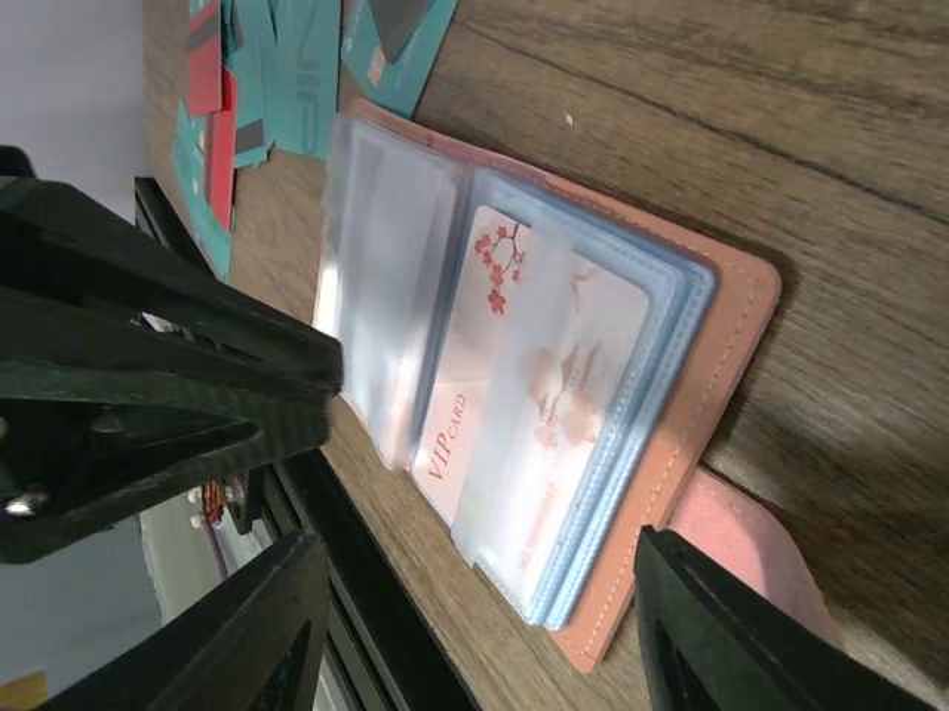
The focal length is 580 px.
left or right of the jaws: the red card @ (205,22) left
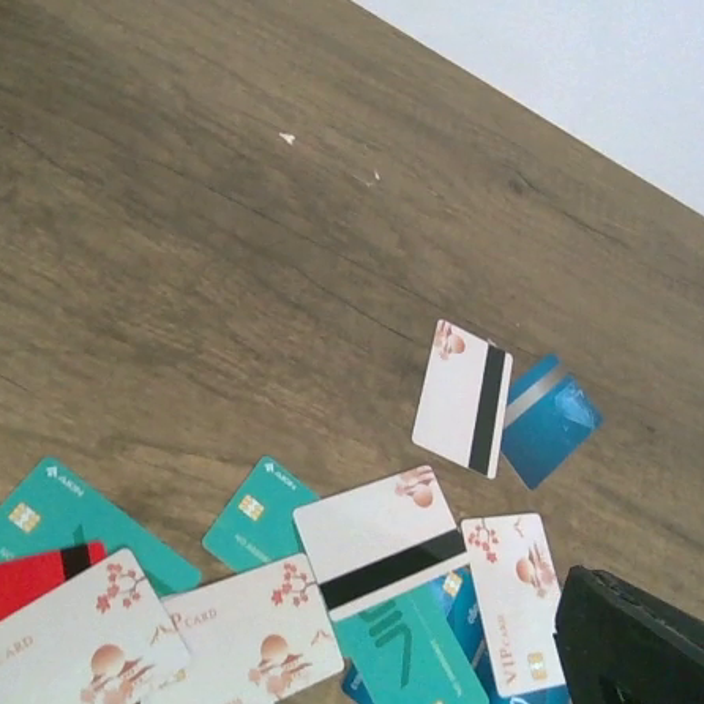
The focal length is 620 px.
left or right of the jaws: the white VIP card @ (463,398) right
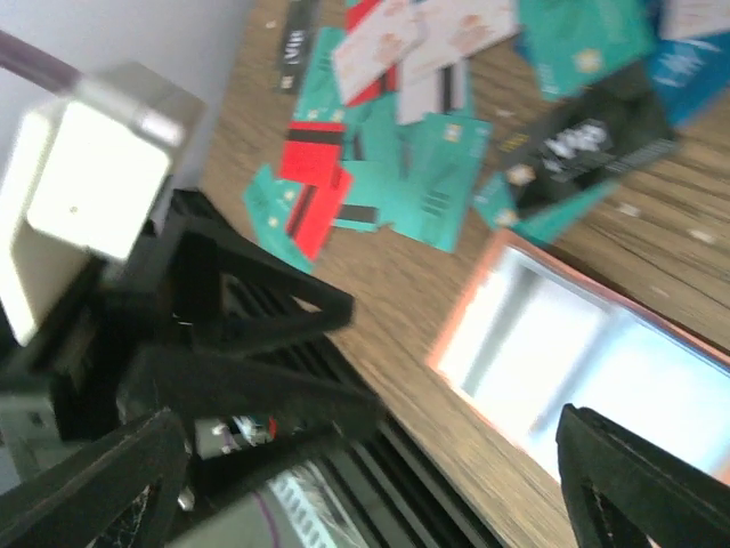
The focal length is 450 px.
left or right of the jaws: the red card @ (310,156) left
